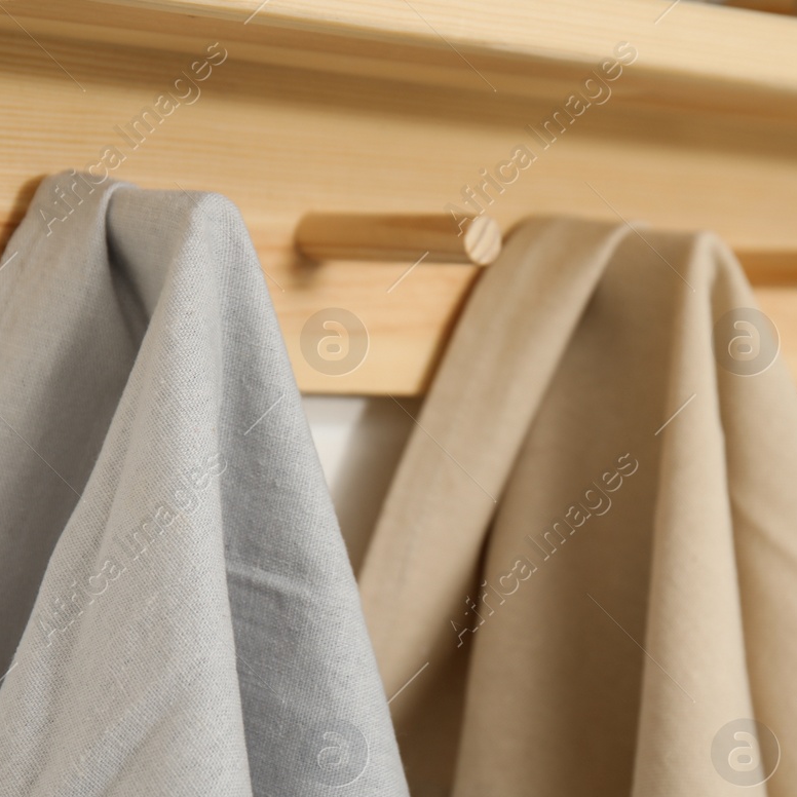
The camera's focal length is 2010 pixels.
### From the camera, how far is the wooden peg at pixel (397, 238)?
About 51.3 cm.

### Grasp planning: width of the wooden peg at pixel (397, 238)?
About 1.2 cm.

